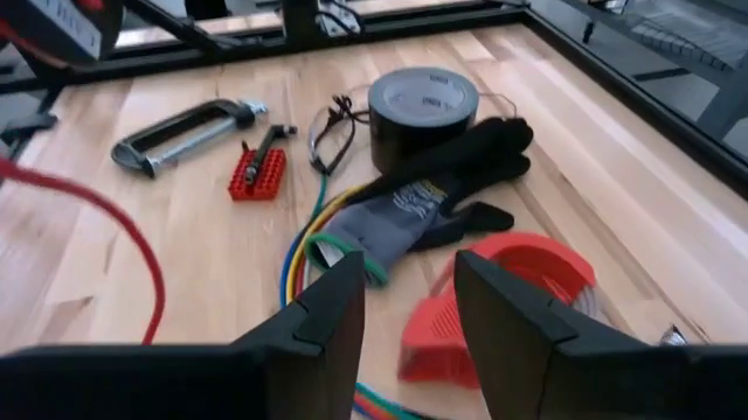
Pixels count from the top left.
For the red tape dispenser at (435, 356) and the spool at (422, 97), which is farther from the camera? The spool
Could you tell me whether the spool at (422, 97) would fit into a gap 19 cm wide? Yes
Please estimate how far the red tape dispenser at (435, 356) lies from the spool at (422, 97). 10.9 in
